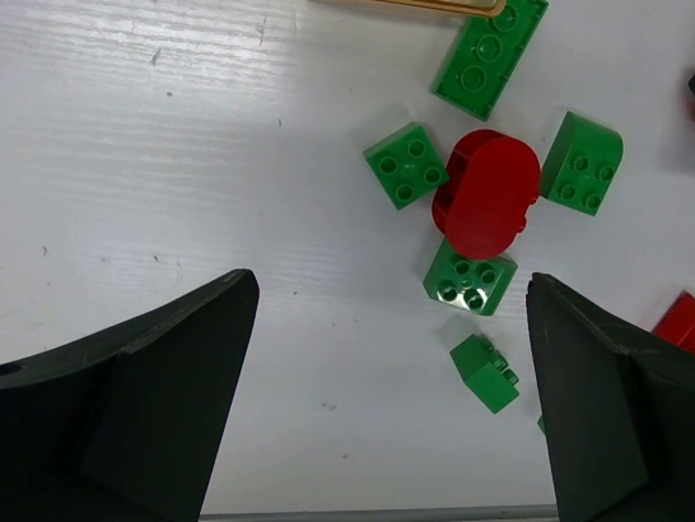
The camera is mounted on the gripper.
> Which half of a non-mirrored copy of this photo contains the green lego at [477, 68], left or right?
Right
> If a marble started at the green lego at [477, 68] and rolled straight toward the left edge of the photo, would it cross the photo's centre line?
Yes
